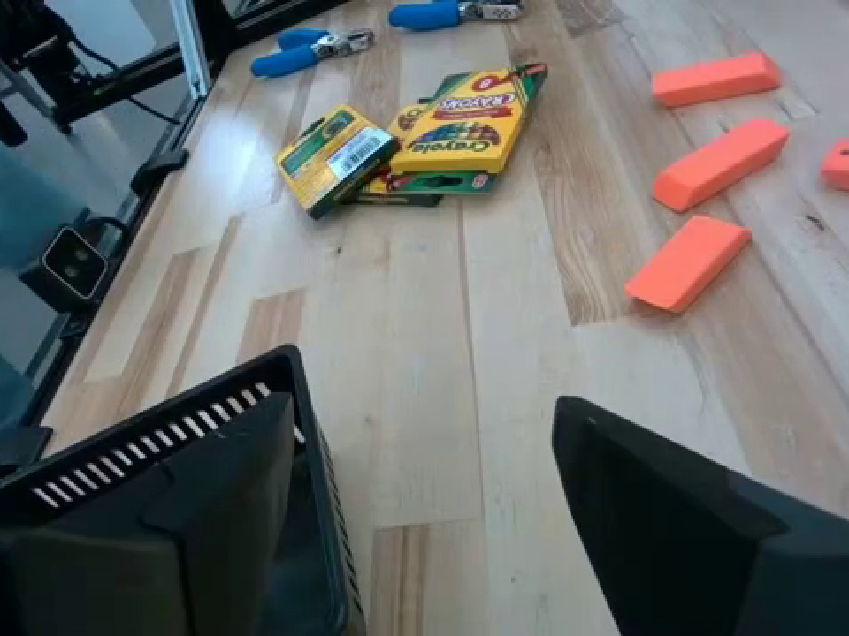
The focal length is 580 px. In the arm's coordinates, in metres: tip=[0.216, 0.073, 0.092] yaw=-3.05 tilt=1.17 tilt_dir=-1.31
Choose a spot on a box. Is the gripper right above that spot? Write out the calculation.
Box: at (340, 152)
Going straight down, the gripper lands at: (532, 602)
Error right in the picture ≈ -0.067 m
Error up in the picture ≈ 0.282 m
Picture right, in the arm's axes = (cos(yaw), sin(yaw)) = (cos(-3.05), sin(-3.05)) = (-0.996, -0.091)
Picture up, in the arm's axes = (-sin(yaw), cos(yaw)) = (0.091, -0.996)
Move = error right × picture right + error up × picture up = -0.067 × (-0.996, -0.091) + 0.282 × (0.091, -0.996) = (0.092, -0.275) m
Goal = tip + move = (0.216, 0.073) + (0.092, -0.275) = (0.308, -0.202) m
Distance to move = √(0.092² + (-0.275)²) = 0.290 m
Lined up (within 0.02 m)? 0.290 ≥ 0.02, so no
